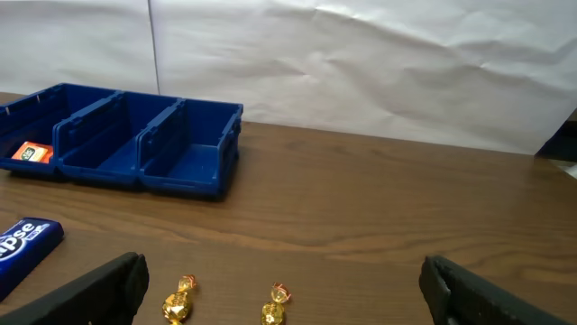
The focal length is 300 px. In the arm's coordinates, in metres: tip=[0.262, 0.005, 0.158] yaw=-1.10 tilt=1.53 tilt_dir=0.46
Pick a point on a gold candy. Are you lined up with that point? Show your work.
Gold candy: pixel (177, 306)
Spot straight below the gripper: below the picture
Error right in the picture ~ -0.078 m
Error up in the picture ~ 0.079 m
Picture right, in the arm's axes = (cos(yaw), sin(yaw)) = (cos(-1.10), sin(-1.10)) = (0.454, -0.891)
Picture up, in the arm's axes = (-sin(yaw), cos(yaw)) = (0.891, 0.454)
Move = error right * picture right + error up * picture up = -0.078 * (0.454, -0.891) + 0.079 * (0.891, 0.454) = (0.035, 0.105) m
Target = tip + move = (0.262, 0.005) + (0.035, 0.105) = (0.297, 0.110) m
Distance to move = sqrt(0.035**2 + 0.105**2) = 0.111 m
Lined up (within 0.02 m)? 0.111 >= 0.02, so no
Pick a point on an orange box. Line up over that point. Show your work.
Orange box: pixel (37, 153)
Spot straight below the gripper: below the picture
Error right in the picture ~ -0.320 m
Error up in the picture ~ 0.264 m
Picture right, in the arm's axes = (cos(yaw), sin(yaw)) = (cos(-1.10), sin(-1.10)) = (0.454, -0.891)
Picture up, in the arm's axes = (-sin(yaw), cos(yaw)) = (0.891, 0.454)
Move = error right * picture right + error up * picture up = -0.320 * (0.454, -0.891) + 0.264 * (0.891, 0.454) = (0.090, 0.405) m
Target = tip + move = (0.262, 0.005) + (0.090, 0.405) = (0.352, 0.410) m
Distance to move = sqrt(0.090**2 + 0.405**2) = 0.415 m
Lined up before moving (within 0.02 m)? 0.415 >= 0.02, so no
